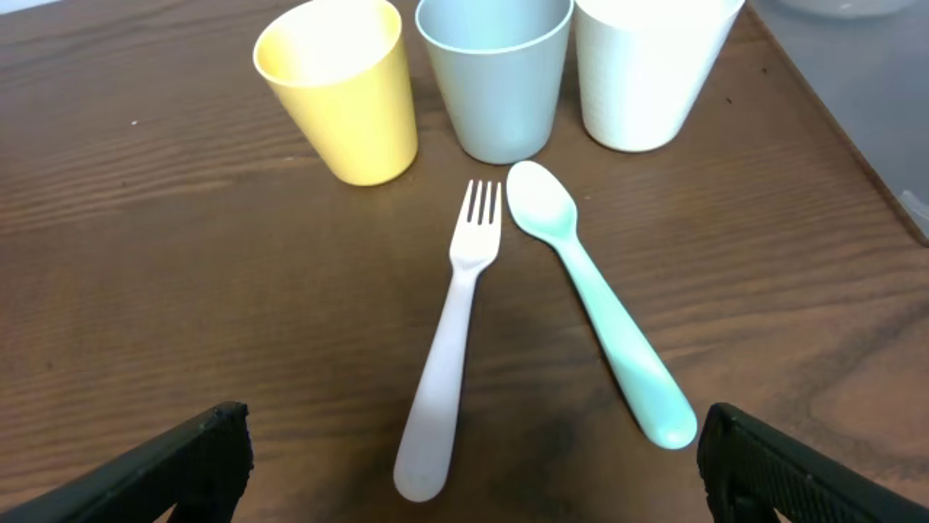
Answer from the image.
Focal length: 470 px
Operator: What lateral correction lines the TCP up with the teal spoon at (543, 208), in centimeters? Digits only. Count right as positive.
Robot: 4.0
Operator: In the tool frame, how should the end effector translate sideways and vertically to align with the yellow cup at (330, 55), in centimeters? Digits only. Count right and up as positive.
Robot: -7.9, 6.0
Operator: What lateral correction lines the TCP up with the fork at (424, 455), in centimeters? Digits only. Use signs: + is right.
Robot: -1.8
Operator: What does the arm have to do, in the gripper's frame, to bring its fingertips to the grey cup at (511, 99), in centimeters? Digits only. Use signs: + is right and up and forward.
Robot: 2.2, 4.1, 17.8
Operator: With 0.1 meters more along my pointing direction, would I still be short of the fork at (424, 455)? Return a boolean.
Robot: False
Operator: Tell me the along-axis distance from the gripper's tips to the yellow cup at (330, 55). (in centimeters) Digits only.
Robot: 22.1
